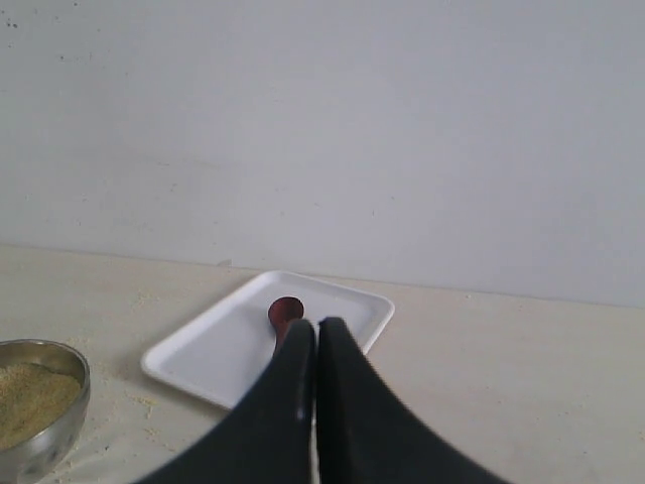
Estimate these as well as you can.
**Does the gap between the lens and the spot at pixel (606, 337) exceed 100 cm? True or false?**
False.

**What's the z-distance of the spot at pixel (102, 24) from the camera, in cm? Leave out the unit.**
63.2

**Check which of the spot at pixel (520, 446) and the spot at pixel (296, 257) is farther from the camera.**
spot at pixel (296, 257)

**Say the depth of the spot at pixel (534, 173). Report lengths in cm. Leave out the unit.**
61.9

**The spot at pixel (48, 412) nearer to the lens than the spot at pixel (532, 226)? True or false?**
True.

